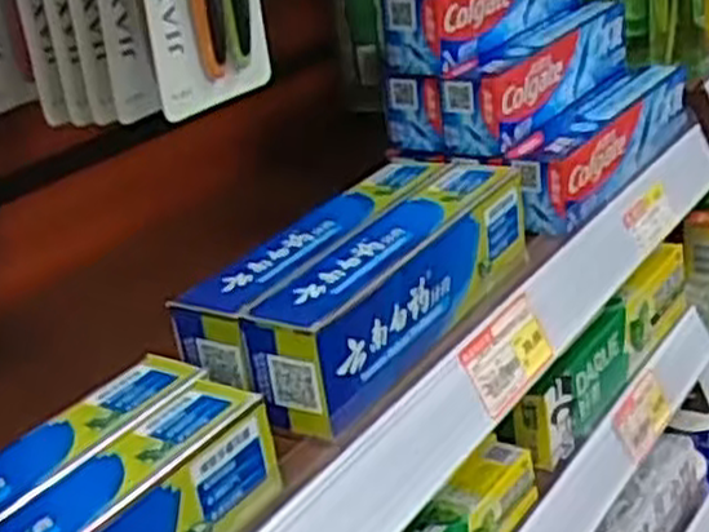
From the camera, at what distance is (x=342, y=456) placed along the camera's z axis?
0.404 metres

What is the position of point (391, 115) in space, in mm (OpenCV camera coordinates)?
(23, -94, 613)

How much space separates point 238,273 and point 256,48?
0.376 feet

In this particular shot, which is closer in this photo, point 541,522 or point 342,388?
point 342,388

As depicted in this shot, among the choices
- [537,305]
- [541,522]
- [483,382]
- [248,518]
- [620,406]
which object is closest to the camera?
[248,518]

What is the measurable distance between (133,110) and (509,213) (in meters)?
0.200

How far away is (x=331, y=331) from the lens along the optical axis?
15.69 inches

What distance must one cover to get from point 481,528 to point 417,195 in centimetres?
19.0

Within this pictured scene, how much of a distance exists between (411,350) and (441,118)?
189 mm

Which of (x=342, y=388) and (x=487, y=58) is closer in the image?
(x=342, y=388)

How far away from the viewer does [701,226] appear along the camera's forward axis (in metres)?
0.929

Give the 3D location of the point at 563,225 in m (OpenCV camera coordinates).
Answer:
(0.122, -0.024, 0.570)

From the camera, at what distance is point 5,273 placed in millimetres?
636

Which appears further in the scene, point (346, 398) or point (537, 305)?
point (537, 305)

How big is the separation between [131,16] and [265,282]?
0.456 ft

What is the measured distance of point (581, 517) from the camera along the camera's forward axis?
0.612 meters

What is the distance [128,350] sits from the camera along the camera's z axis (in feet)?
2.002

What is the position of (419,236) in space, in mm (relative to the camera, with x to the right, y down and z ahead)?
(30, -14, 462)

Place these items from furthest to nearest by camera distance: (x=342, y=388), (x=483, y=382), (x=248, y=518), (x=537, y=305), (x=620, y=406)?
1. (x=620, y=406)
2. (x=537, y=305)
3. (x=483, y=382)
4. (x=342, y=388)
5. (x=248, y=518)

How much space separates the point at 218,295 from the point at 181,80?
0.102 meters

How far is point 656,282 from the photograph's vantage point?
734 mm

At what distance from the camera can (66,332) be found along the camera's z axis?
1.949 ft

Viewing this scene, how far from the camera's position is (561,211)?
0.567 m
